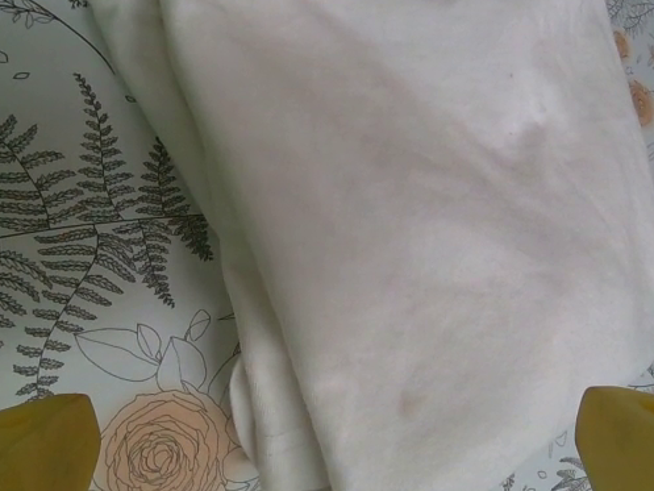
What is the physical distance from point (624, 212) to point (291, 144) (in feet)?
0.539

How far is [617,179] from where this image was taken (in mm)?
232

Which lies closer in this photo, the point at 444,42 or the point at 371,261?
the point at 371,261

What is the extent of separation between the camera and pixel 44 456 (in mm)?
79

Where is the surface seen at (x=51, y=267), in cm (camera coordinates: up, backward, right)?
(-0.6, -14.7, -7.9)

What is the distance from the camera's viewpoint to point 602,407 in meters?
0.087

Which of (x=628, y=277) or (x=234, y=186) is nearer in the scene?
(x=234, y=186)

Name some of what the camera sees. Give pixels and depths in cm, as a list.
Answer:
- folded t-shirt [402,199]: 16.8 cm

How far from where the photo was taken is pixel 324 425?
144 mm

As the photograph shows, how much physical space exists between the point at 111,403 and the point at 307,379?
5.8 centimetres

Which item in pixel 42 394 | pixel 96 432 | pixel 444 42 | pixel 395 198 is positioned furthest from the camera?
pixel 444 42

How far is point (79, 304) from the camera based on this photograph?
0.149 metres

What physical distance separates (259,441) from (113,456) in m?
0.042

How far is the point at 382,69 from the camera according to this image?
182 millimetres

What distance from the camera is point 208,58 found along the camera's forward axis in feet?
0.503

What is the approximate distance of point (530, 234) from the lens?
19.5cm

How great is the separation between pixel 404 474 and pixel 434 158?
10.3 cm

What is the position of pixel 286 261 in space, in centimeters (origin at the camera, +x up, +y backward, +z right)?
(-0.4, -14.8, -1.2)
